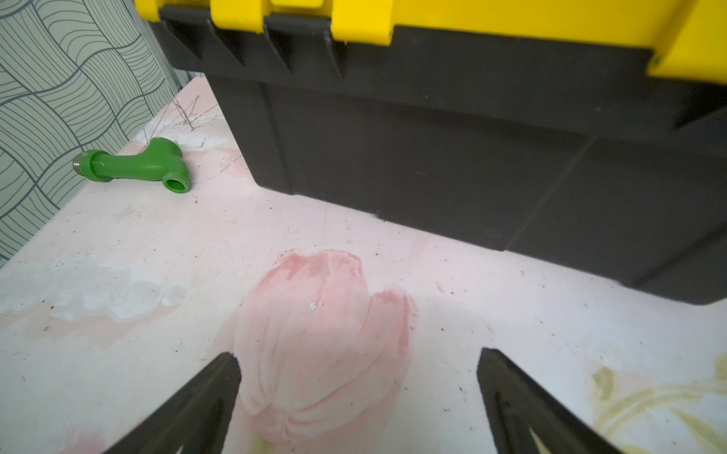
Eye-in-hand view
1. Which is at a greater distance from the camera, pixel (189, 359) or pixel (645, 81)?
pixel (189, 359)
2. Distance of pixel (342, 349) from the lens? Roughly is fine. Say it as you would aloud.
fifteen centimetres
3. distance from camera to pixel (459, 69)? Roughly is fine. Say it as you would aloud.
nine centimetres
